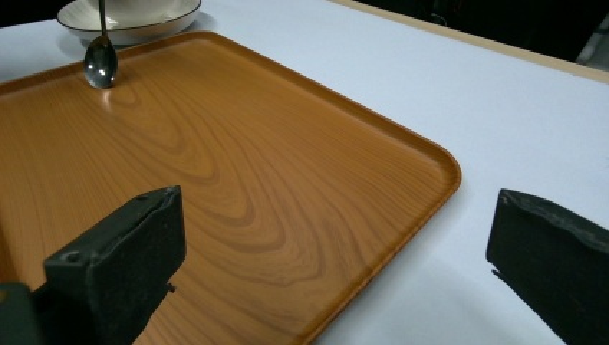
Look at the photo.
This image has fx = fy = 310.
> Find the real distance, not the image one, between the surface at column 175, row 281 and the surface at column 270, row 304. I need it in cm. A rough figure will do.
Roughly 6 centimeters in a straight line.
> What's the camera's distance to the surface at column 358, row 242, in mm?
Depth: 190 millimeters.
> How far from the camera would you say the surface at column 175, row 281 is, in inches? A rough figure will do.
Roughly 7 inches.
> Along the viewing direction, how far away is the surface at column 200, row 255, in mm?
Looks like 184 millimeters.
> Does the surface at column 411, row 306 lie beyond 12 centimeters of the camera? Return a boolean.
True
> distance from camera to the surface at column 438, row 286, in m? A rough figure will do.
Close to 0.17 meters.
